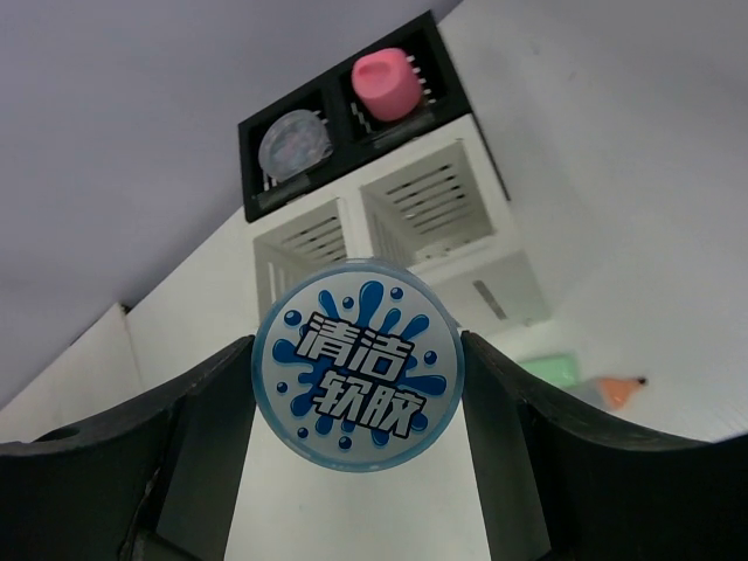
From where this photo was taken, how far away is the blue splash-print lid located at (359,361)? (Unit: millimetres) Reply in plain English.
That's 134 mm.
Before I do anything, I need to know how wide the blue splash-print lid located at (359,361) is. (Unit: millimetres) Reply in plain English.
Probably around 62 mm.
